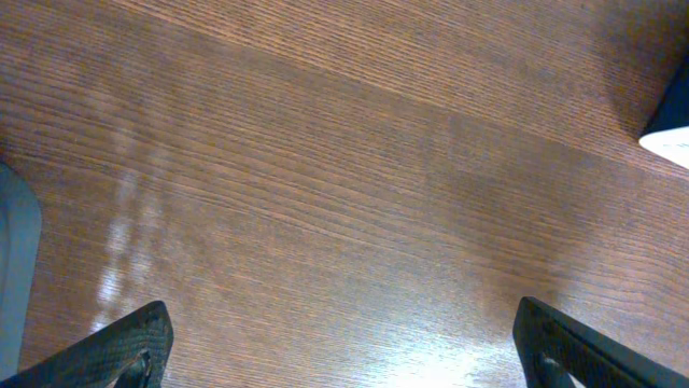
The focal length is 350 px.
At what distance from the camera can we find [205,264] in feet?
0.790

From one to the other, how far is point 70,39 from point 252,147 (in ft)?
0.416

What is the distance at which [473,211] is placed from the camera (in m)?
0.249

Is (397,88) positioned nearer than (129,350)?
No

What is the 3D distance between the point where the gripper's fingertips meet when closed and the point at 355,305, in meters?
0.165

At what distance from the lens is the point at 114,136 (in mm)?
224

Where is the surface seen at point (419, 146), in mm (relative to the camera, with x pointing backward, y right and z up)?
(-238, 50, 33)

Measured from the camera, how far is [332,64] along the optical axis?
0.742ft

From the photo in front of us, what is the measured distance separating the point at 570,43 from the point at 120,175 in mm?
313

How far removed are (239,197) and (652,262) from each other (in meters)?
0.312

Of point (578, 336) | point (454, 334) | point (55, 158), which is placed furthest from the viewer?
point (454, 334)

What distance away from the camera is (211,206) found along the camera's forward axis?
0.771ft

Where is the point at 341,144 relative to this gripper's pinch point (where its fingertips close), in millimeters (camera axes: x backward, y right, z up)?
(-139, -2, 67)

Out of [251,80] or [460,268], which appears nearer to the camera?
[251,80]

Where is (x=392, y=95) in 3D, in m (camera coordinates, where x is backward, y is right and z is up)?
(-0.232, 0.031, 0.066)

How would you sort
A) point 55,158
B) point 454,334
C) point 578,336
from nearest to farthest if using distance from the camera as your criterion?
point 578,336 → point 55,158 → point 454,334

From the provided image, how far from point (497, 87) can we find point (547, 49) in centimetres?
4.2

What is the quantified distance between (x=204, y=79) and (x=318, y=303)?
0.557ft

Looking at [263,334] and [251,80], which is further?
[263,334]

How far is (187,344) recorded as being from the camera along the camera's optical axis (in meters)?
0.249

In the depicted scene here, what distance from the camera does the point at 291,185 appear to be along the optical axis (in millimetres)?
237

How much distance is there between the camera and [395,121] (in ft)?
0.770

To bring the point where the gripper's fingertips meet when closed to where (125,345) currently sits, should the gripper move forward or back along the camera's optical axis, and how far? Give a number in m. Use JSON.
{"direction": "back", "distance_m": 0.020}

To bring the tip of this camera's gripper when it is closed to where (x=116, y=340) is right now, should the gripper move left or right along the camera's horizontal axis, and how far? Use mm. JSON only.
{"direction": "left", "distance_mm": 47}

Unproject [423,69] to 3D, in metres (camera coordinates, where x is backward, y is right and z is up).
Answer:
(-0.231, 0.052, 0.083)

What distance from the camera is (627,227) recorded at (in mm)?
259

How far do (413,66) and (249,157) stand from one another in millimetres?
124
